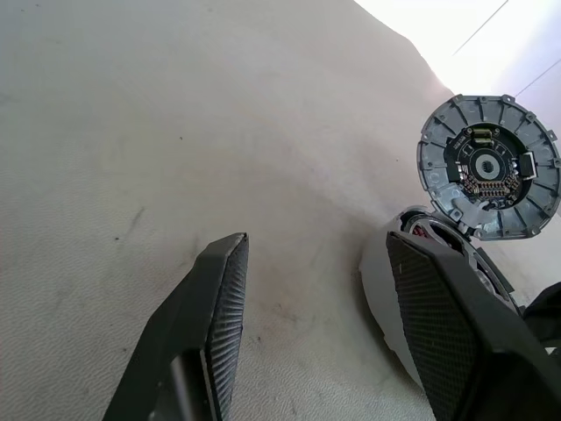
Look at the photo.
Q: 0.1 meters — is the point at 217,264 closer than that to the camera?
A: Yes.
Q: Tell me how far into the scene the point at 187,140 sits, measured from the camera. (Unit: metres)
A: 0.160 meters.
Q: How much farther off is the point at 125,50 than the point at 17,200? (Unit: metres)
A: 0.067 meters.
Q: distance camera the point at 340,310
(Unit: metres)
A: 0.152 meters.
